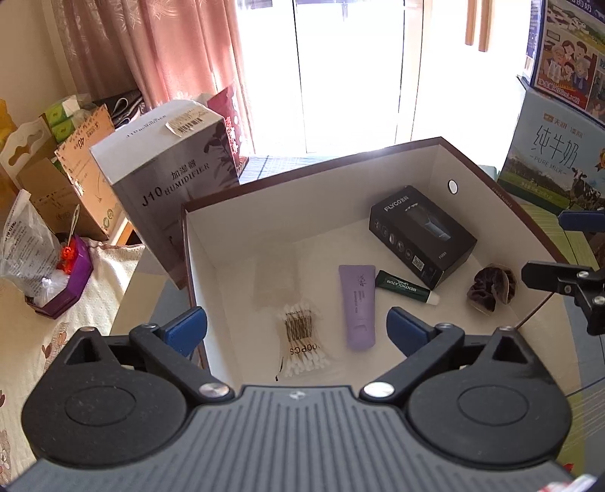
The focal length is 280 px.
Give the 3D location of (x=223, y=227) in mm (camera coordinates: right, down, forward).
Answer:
(-84, -15, 315)

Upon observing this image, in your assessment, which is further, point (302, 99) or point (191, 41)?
point (302, 99)

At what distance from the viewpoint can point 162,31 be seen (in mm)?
917

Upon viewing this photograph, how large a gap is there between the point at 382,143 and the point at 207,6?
4.107 feet

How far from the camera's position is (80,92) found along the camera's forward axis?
3.659 ft

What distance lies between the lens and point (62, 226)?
78.2 centimetres

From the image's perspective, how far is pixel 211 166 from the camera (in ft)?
0.95

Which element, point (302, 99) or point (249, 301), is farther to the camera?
point (302, 99)

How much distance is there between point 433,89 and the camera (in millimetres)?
1223

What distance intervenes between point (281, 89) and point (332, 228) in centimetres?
127.3

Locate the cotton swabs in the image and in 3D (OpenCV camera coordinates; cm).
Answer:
(301, 338), at (0.5, 9.7, 27.0)

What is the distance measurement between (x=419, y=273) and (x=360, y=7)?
1.39 metres

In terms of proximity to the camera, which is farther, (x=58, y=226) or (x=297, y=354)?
(x=58, y=226)

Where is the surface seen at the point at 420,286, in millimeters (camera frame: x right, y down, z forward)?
(147, 55, 310)

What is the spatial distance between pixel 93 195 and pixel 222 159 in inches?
33.13

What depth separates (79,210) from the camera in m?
0.77

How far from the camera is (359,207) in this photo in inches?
14.78

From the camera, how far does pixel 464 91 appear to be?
0.75 m
